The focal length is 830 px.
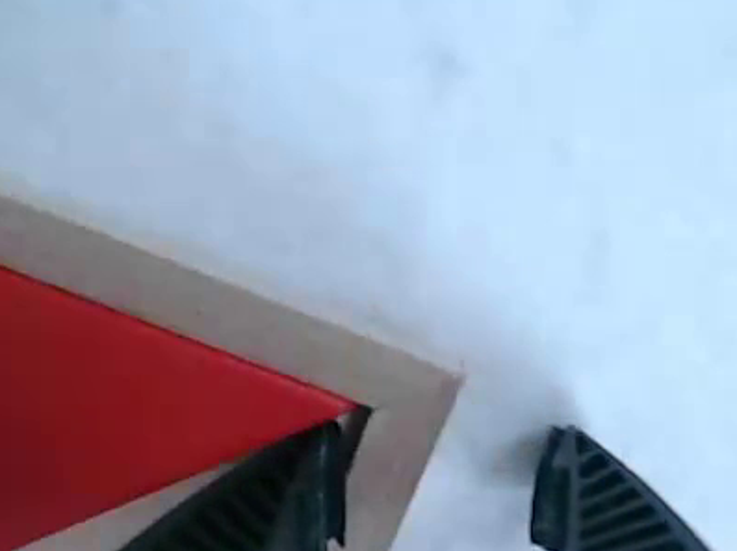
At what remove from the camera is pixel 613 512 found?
4.08 inches

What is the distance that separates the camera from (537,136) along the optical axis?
0.13 meters

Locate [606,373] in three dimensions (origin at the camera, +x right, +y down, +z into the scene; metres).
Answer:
(0.039, 0.016, 0.136)

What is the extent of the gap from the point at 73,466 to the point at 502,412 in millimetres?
72

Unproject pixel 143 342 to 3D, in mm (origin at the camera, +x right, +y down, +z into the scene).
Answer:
(-36, 11, 133)

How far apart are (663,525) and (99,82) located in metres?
0.10

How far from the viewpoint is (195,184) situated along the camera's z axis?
0.440ft

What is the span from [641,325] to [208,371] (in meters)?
0.07

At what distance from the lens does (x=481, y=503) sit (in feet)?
0.47

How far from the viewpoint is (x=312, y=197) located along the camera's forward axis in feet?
0.44

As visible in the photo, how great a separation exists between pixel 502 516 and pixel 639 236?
5.3 centimetres

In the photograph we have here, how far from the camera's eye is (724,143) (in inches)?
4.97

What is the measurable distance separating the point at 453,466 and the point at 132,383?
0.06 m

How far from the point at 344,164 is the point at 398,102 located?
0.01 meters

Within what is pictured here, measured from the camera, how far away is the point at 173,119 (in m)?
0.13

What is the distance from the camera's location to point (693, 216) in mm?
129

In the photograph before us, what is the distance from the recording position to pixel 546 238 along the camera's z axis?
0.13m

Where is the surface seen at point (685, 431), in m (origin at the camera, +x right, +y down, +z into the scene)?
(0.053, 0.026, 0.137)
